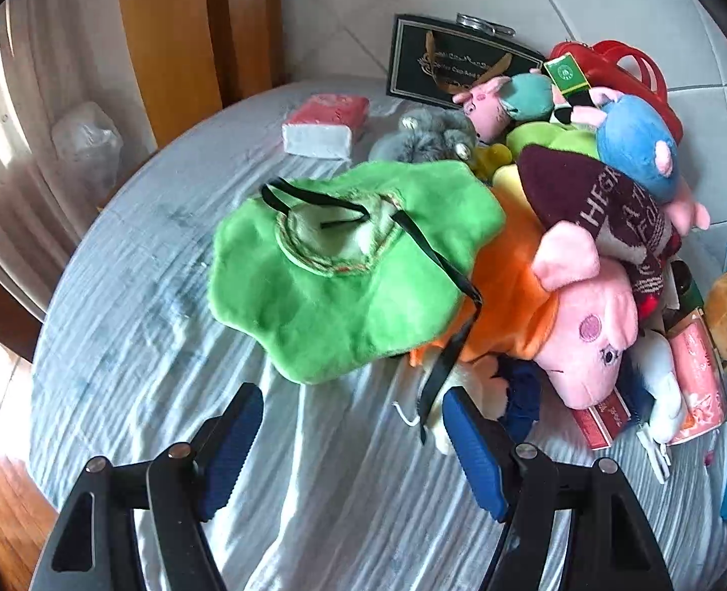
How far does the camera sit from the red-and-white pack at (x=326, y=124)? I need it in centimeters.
About 32.6 centimeters
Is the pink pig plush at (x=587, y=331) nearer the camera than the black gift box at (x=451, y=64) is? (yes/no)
Yes
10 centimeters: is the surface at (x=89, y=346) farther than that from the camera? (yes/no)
Yes
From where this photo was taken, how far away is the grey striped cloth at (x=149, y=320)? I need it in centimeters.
About 22.6 centimeters
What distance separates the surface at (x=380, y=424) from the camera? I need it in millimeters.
About 198 millimeters
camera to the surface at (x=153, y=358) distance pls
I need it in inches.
About 8.2 inches
